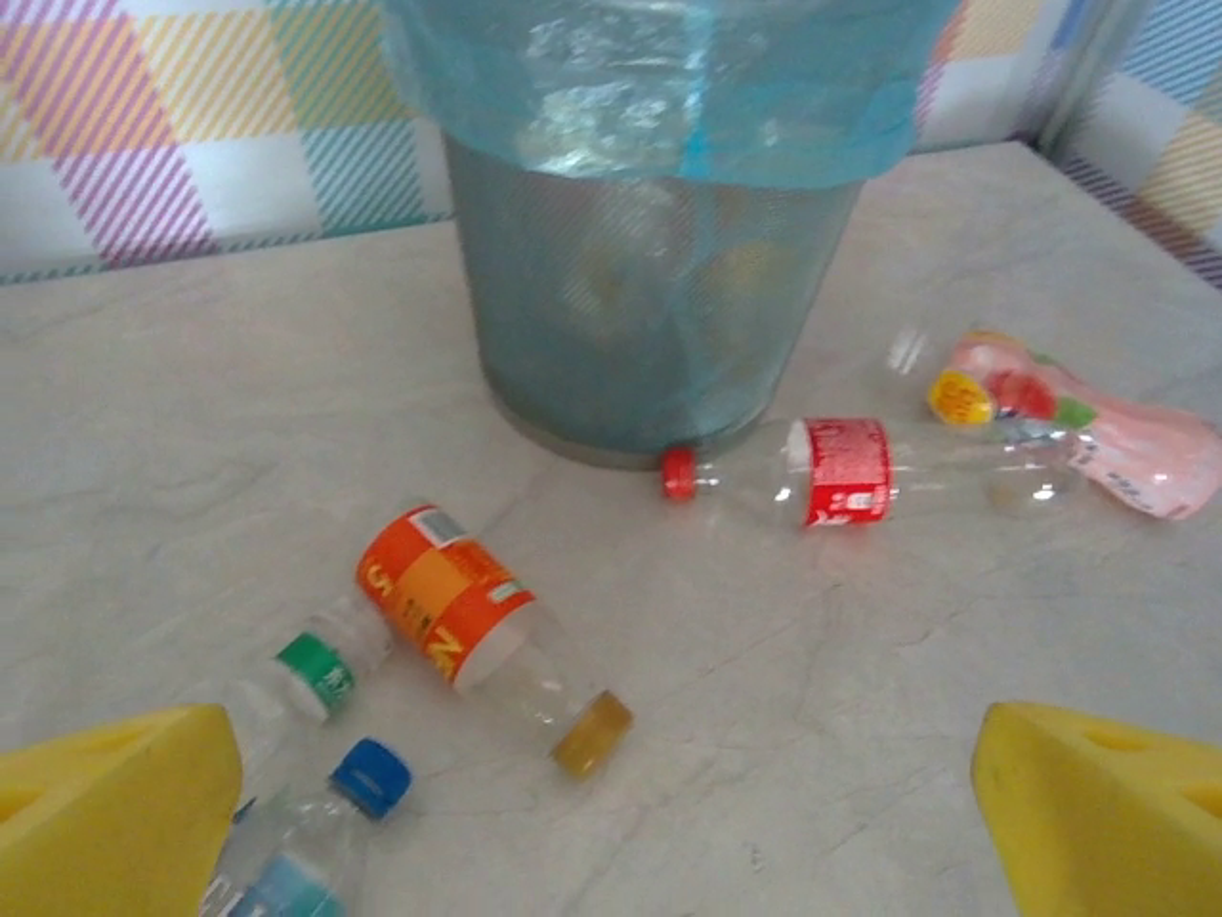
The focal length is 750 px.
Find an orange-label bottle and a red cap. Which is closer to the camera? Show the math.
Orange-label bottle: at (440, 587), depth: about 35.2 cm
Red cap: at (676, 459), depth: about 45.2 cm
Depths: 35.2 < 45.2
Answer: orange-label bottle
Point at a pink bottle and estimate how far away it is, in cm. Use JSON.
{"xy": [1156, 457], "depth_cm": 44.3}
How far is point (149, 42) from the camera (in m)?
0.508
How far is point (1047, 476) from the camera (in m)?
0.473
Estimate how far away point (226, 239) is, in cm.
62.2
